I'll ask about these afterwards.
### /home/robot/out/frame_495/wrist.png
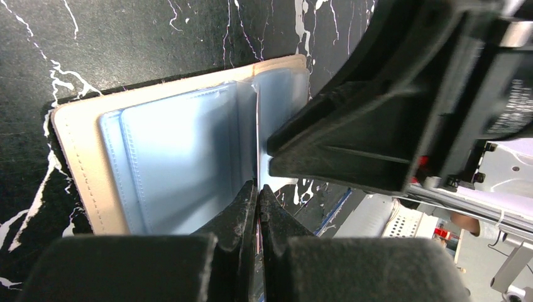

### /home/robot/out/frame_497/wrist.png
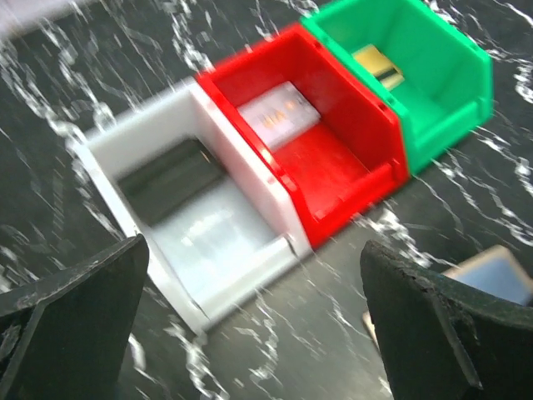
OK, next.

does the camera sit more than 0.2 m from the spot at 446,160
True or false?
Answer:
true
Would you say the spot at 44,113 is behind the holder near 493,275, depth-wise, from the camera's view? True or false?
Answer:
true
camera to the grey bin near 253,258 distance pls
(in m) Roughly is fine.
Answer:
0.30 m
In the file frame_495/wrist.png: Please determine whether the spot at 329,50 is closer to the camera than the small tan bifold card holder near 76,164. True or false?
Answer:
false
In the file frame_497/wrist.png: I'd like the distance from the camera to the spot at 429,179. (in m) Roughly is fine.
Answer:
0.38 m
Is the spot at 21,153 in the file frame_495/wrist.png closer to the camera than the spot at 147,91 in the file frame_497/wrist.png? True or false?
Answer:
true
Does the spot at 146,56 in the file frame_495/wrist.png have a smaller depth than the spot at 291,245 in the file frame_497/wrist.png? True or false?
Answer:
true
